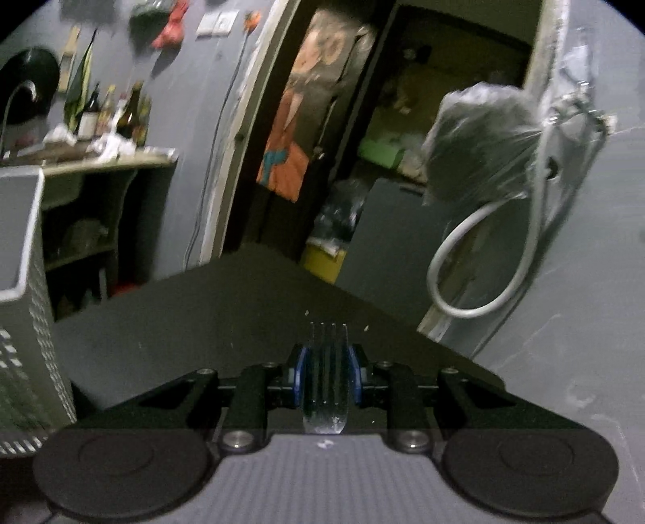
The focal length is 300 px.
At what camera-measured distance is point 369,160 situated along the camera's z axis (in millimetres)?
1785

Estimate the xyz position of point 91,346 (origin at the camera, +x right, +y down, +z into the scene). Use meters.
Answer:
(-0.225, 0.062, 0.216)

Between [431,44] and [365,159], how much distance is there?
0.973m

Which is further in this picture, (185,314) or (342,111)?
(342,111)

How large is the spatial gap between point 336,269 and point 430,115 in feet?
3.756

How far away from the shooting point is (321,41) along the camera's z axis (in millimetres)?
1325

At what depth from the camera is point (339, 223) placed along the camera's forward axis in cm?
163.4

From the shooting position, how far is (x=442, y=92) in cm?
151.2

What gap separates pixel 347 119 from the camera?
4.616ft

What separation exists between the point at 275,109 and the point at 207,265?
2.207 feet

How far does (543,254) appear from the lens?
1.554ft

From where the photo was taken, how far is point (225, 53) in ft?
2.276

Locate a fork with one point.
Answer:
(327, 362)

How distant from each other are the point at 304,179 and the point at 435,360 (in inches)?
53.89

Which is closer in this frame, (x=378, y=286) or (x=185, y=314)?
(x=185, y=314)

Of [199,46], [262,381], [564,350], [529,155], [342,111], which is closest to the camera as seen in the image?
[262,381]

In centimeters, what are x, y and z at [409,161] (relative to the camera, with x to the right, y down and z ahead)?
(52.0, -75.9, 174.1)

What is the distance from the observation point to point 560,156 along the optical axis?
436 millimetres
